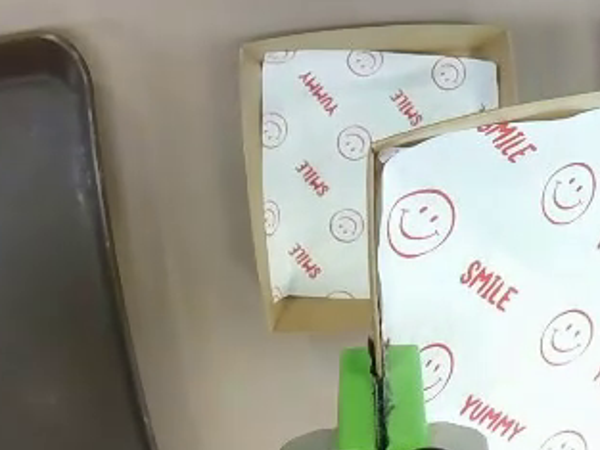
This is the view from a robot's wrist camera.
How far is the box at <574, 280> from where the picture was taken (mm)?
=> Around 171mm.
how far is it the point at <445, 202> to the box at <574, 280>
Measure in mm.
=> Around 46mm.
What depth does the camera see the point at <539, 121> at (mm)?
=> Around 156mm.
